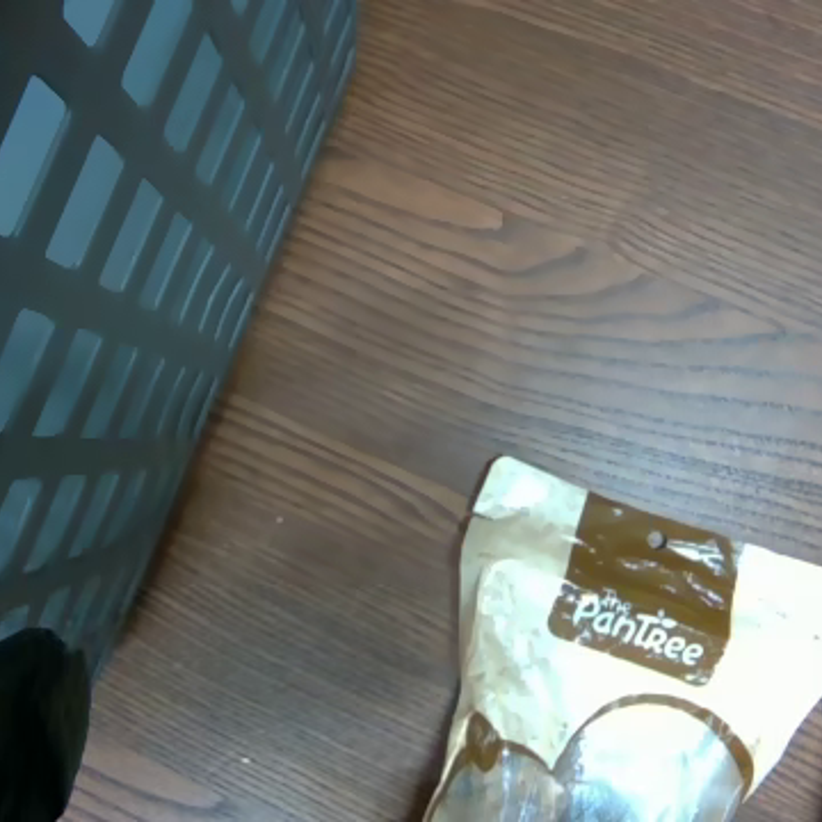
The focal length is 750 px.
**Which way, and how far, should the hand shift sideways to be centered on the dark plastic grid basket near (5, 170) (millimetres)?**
Roughly 74 mm left for the dark plastic grid basket near (5, 170).

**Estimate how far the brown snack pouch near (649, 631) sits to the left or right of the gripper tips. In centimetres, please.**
About 8.9 cm right.

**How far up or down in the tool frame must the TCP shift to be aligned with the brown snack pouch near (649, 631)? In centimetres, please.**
In the gripper frame, the vertical correction needed to align with the brown snack pouch near (649, 631) is 13.9 cm down.

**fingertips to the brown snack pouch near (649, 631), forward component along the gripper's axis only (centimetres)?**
Close to 15.9 cm.

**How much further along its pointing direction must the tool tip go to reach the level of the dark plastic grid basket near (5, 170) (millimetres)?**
It's 65 mm.

